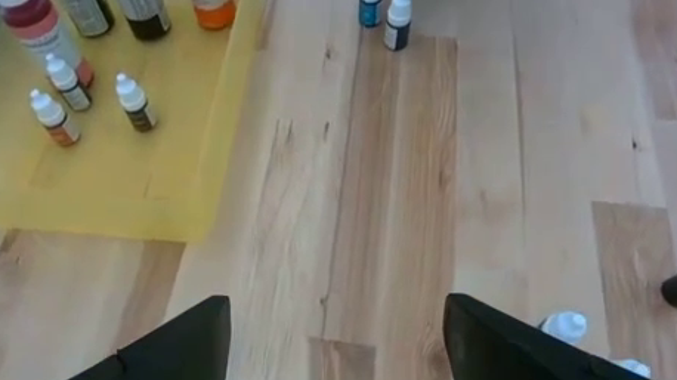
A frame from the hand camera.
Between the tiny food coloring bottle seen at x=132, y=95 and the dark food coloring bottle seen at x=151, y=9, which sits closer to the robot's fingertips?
tiny food coloring bottle
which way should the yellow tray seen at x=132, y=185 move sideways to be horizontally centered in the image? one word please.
right
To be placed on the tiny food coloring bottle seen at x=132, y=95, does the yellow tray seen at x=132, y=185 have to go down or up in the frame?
up
